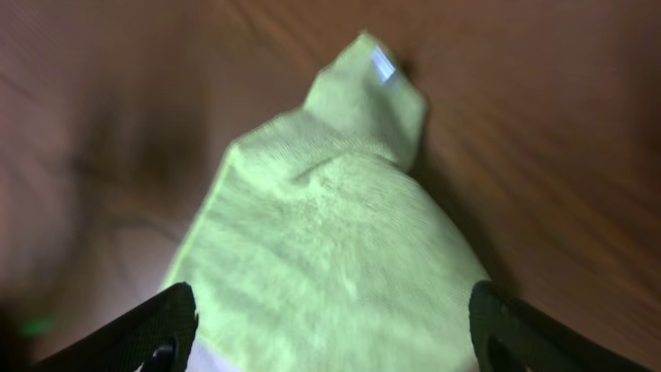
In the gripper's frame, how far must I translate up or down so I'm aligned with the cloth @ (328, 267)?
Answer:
9.9 cm down
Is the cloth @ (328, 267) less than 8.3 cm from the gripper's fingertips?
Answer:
no
